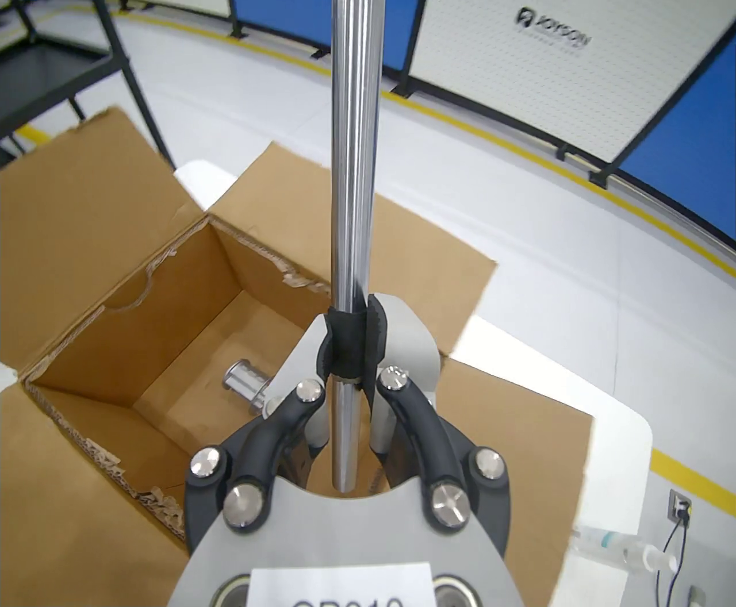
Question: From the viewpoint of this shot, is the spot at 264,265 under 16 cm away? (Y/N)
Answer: N

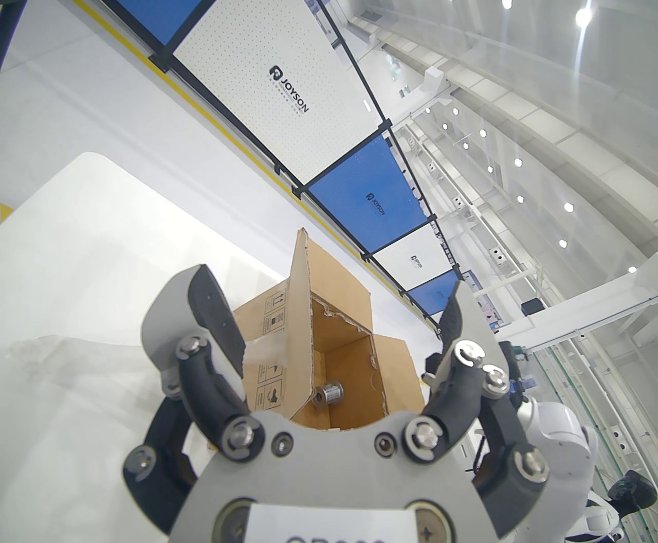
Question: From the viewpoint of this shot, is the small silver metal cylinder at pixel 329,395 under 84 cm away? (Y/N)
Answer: Y

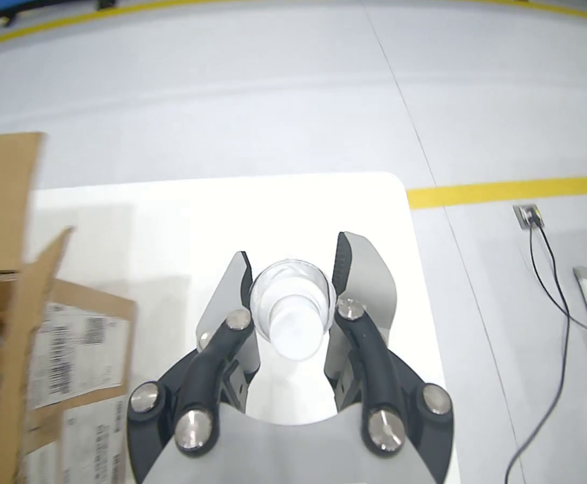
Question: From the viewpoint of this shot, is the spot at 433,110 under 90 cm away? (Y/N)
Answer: N

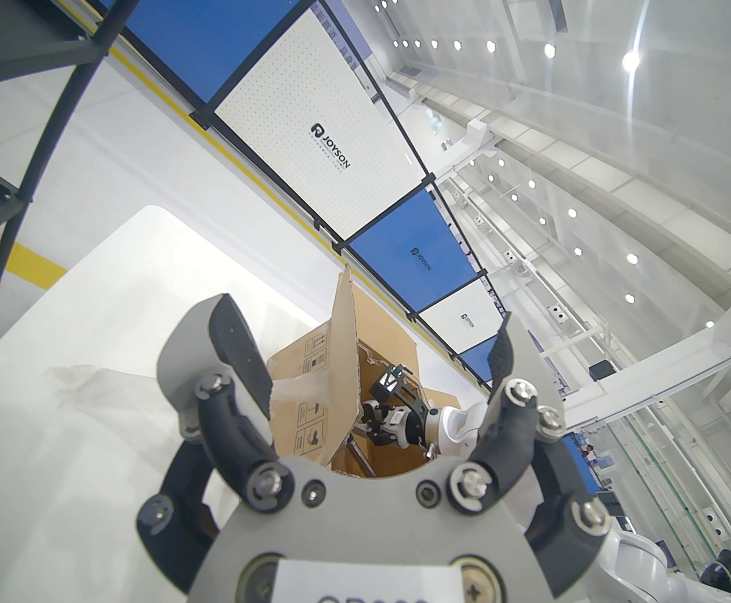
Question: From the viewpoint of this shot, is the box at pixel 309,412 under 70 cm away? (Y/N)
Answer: Y

